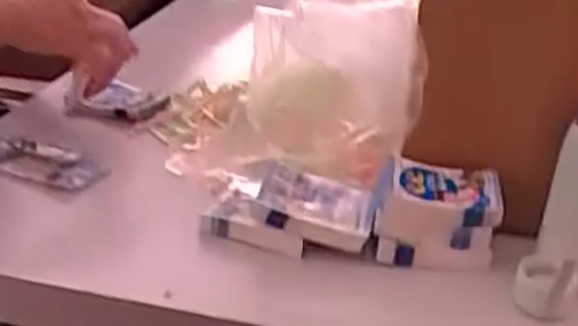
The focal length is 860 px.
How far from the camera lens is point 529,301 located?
689 millimetres

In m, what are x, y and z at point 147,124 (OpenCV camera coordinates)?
(-0.155, -0.042, 0.969)

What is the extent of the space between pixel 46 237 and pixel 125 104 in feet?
0.755

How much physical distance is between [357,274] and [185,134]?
0.285 metres

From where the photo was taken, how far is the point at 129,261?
1.055 meters

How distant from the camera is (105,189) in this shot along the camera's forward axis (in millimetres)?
1032

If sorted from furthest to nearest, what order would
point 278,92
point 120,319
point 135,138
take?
point 135,138 > point 278,92 > point 120,319

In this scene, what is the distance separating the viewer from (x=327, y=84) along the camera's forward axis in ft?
2.499

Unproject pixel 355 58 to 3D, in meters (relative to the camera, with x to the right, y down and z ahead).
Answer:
(0.056, -0.089, 0.736)

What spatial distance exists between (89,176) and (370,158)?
0.269 m

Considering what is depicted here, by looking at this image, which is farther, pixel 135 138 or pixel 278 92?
pixel 135 138

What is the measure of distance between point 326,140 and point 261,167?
0.065 m

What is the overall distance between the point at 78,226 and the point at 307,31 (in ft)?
1.536

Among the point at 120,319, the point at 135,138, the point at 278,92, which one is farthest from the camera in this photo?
the point at 135,138

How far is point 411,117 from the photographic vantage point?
765mm

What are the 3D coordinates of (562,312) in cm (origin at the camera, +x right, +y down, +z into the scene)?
(22.6, 12.3, 69.1)

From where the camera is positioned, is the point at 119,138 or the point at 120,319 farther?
the point at 119,138

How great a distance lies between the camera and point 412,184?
76.4cm

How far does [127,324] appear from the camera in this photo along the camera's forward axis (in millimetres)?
706

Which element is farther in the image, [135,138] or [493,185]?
[135,138]

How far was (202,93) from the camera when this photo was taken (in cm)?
104.3

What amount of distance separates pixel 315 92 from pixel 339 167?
3.08 inches

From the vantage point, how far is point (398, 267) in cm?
75.0
